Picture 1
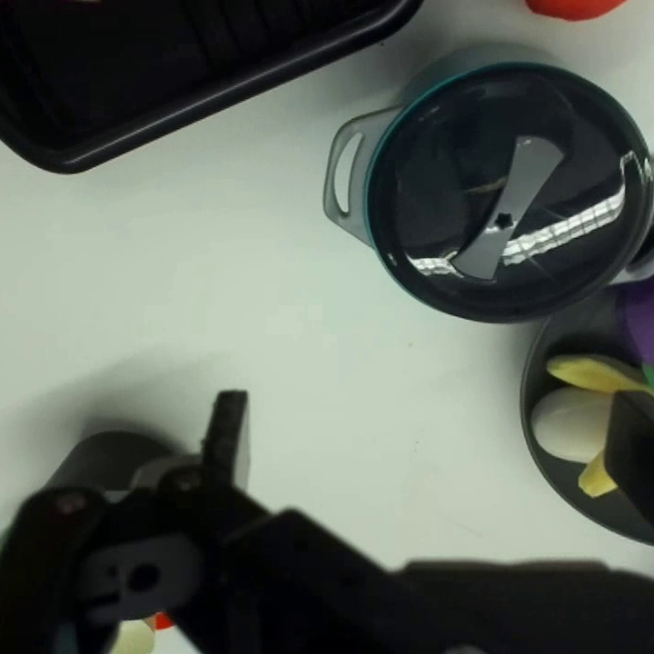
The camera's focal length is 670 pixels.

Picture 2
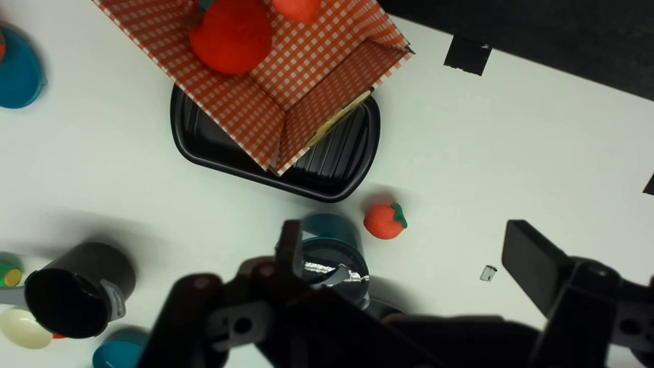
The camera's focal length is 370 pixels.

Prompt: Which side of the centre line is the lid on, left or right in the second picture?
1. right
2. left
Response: 2

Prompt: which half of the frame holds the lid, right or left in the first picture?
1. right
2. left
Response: 1

